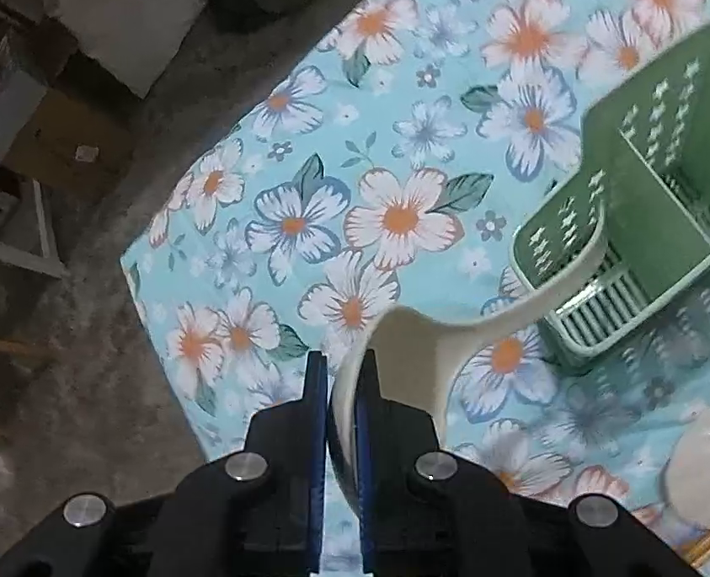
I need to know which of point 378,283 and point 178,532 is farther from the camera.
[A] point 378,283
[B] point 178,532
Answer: A
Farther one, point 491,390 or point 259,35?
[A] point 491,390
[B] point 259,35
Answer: B
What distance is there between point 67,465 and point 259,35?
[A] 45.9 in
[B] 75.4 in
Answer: A
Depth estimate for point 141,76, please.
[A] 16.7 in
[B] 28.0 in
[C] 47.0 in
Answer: C
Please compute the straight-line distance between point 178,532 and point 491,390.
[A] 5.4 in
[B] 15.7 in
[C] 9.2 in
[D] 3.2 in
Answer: C
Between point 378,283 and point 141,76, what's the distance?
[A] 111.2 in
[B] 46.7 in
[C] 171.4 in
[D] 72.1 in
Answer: B
